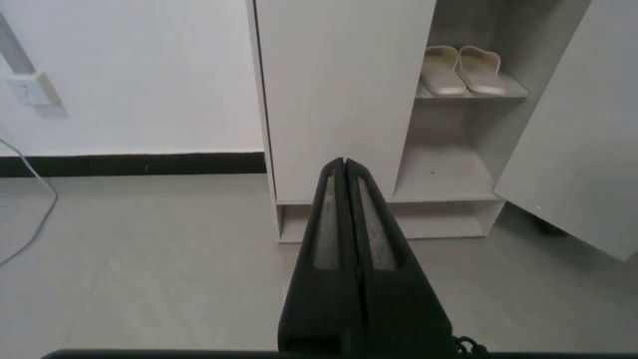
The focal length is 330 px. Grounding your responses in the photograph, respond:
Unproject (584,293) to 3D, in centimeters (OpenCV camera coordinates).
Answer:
(52.6, 21.6, 63.4)

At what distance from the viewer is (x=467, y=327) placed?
58.1 centimetres

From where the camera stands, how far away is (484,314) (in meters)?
0.60

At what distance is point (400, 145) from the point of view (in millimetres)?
542

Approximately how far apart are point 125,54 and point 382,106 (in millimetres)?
542

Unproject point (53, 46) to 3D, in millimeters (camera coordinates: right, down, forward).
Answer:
(-529, -275, 649)

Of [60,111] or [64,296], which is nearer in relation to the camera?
[64,296]

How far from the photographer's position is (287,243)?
2.337ft

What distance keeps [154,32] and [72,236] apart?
0.48 meters

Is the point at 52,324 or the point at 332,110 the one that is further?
the point at 52,324

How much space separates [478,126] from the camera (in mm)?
729

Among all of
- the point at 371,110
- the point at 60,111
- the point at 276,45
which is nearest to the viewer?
the point at 276,45

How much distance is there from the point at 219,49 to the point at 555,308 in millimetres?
828

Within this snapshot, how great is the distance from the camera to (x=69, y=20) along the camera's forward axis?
2.035 ft

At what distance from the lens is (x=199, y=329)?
573 mm

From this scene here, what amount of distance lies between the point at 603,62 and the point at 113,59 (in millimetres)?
846

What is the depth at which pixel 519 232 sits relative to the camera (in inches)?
29.24

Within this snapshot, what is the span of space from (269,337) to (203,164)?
47.8 cm

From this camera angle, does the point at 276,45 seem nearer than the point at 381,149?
Yes

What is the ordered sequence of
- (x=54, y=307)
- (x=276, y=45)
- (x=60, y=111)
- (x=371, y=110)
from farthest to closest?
(x=60, y=111)
(x=54, y=307)
(x=371, y=110)
(x=276, y=45)

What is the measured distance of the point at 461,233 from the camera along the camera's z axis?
721 mm

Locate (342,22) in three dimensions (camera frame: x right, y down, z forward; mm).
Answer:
(31, -201, 404)

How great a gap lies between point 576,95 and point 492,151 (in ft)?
0.68
